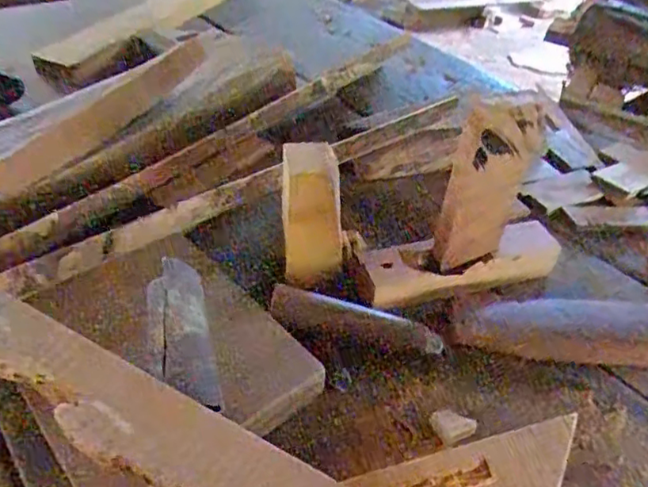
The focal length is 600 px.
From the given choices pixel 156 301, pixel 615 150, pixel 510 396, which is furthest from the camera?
pixel 615 150

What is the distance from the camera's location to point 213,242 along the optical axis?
0.58 meters

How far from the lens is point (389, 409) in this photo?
45.1cm

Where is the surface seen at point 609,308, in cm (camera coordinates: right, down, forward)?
(24.7, 5.7, 52.1)

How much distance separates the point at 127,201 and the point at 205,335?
0.19m

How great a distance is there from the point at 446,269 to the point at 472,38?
2.49 m

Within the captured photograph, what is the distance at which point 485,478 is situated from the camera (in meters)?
0.36

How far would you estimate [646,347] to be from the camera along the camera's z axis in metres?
0.50

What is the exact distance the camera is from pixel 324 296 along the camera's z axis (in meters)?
0.48

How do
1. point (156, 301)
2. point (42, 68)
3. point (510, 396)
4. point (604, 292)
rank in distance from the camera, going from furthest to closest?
1. point (42, 68)
2. point (604, 292)
3. point (510, 396)
4. point (156, 301)

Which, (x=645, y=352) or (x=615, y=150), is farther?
(x=615, y=150)

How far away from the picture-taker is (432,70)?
883 mm

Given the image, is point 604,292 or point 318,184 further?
point 604,292

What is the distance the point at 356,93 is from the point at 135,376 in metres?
0.58

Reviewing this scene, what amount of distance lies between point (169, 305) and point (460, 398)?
0.735 feet

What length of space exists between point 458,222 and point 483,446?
0.19 metres

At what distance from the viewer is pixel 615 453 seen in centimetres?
43.0

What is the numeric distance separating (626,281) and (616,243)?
6.8 cm

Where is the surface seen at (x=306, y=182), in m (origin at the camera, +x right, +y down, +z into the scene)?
(-0.013, -0.047, 0.465)

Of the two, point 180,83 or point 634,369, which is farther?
point 180,83

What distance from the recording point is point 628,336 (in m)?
0.51

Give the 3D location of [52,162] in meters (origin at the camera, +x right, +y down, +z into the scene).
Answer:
(-0.247, -0.074, 0.549)

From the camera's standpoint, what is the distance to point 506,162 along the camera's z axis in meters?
0.47
